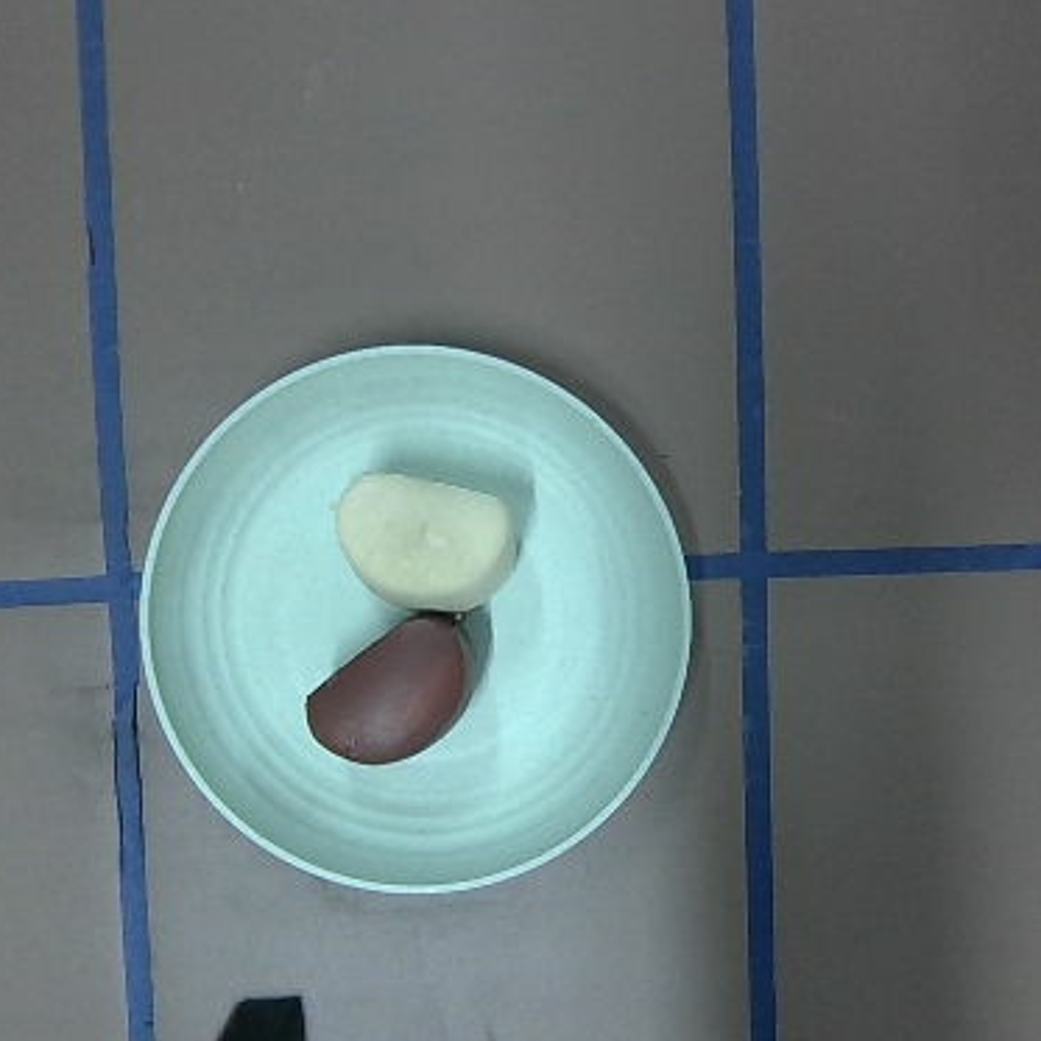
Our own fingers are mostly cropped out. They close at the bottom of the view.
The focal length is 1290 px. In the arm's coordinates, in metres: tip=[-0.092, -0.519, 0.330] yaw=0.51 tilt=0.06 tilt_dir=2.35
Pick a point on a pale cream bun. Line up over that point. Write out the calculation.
Pale cream bun: at (428, 537)
Where the gripper would land: (640, 669)
Offset right in the picture ~ -0.075 m
Offset up in the picture ~ 0.051 m
Picture right, in the arm's axes = (cos(yaw), sin(yaw)) = (cos(0.51), sin(0.51)) = (0.873, 0.488)
Picture up, in the arm's axes = (-sin(yaw), cos(yaw)) = (-0.488, 0.873)
Move = offset right * picture right + offset up * picture up = -0.075 * (0.873, 0.488) + 0.051 * (-0.488, 0.873) = (-0.090, 0.008) m
Target = tip + move = (-0.092, -0.519) + (-0.090, 0.008) = (-0.182, -0.511) m
Distance to move = sqrt((-0.090)**2 + 0.008**2) = 0.090 m
Lined up before moving (within 0.02 m)? 0.090 >= 0.02, so no
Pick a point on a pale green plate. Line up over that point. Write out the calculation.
Pale green plate: at (604, 640)
Where the gripper would land: (640, 669)
Offset right in the picture ~ -0.014 m
Offset up in the picture ~ 0.010 m
Picture right, in the arm's axes = (cos(yaw), sin(yaw)) = (cos(0.51), sin(0.51)) = (0.873, 0.488)
Picture up, in the arm's axes = (-sin(yaw), cos(yaw)) = (-0.488, 0.873)
Move = offset right * picture right + offset up * picture up = -0.014 * (0.873, 0.488) + 0.010 * (-0.488, 0.873) = (-0.017, 0.002) m
Target = tip + move = (-0.092, -0.519) + (-0.017, 0.002) = (-0.109, -0.517) m
Distance to move = sqrt((-0.017)**2 + 0.002**2) = 0.017 m
Lined up before moving (within 0.02 m)? 0.017 < 0.02, so yes
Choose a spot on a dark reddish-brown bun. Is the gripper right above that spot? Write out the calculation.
Dark reddish-brown bun: at (389, 690)
Where the gripper would land: (640, 669)
Offset right in the picture ~ -0.089 m
Offset up in the picture ~ -0.003 m
Picture right, in the arm's axes = (cos(yaw), sin(yaw)) = (cos(0.51), sin(0.51)) = (0.873, 0.488)
Picture up, in the arm's axes = (-sin(yaw), cos(yaw)) = (-0.488, 0.873)
Move = offset right * picture right + offset up * picture up = -0.089 * (0.873, 0.488) + (-0.003) * (-0.488, 0.873) = (-0.076, -0.046) m
Target = tip + move = (-0.092, -0.519) + (-0.076, -0.046) = (-0.168, -0.565) m
Distance to move = sqrt((-0.076)**2 + (-0.046)**2) = 0.089 m
Lined up (within 0.02 m)? 0.089 >= 0.02, so no
